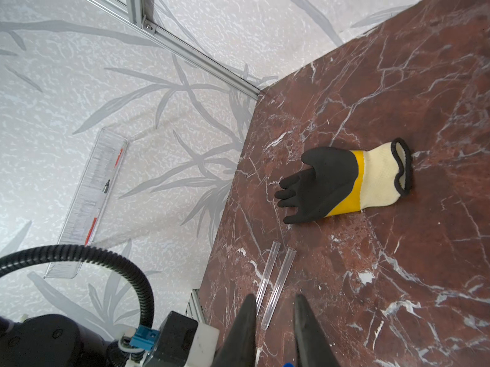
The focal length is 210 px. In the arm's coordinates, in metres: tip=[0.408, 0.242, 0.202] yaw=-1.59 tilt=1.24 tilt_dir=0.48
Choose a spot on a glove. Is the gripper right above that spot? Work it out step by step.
Glove: pixel (352, 180)
Spot straight below the gripper: (442, 308)
Offset right in the image ≈ -0.052 m
Offset up in the image ≈ 0.147 m
Image right, in the arm's axes = (cos(yaw), sin(yaw)) = (cos(-1.59), sin(-1.59)) = (-0.019, -1.000)
Image up, in the arm's axes = (-sin(yaw), cos(yaw)) = (1.000, -0.019)
Move = offset right · image right + offset up · image up = -0.052 · (-0.019, -1.000) + 0.147 · (1.000, -0.019) = (0.148, 0.049) m
New position = tip + move = (0.408, 0.242) + (0.148, 0.049) = (0.556, 0.291) m
Distance to move = √(0.148² + 0.049²) = 0.156 m
Lined up (within 0.02 m)? 0.156 ≥ 0.02, so no
